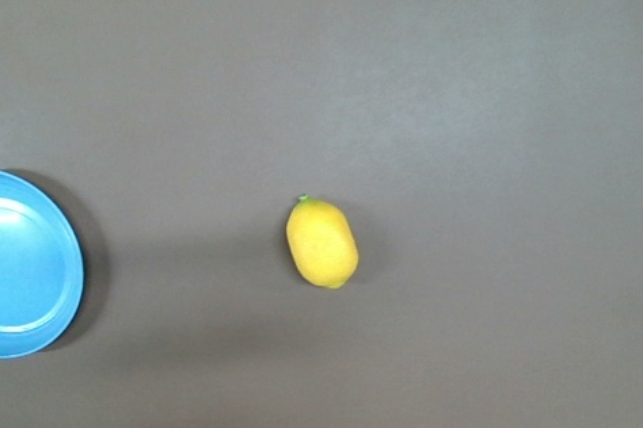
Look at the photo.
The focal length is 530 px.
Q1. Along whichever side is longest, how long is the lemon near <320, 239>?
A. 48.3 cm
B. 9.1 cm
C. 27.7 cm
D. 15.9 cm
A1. B

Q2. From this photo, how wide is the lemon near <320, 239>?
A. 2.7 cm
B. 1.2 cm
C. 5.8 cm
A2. C

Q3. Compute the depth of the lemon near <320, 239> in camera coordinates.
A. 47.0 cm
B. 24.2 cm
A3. A

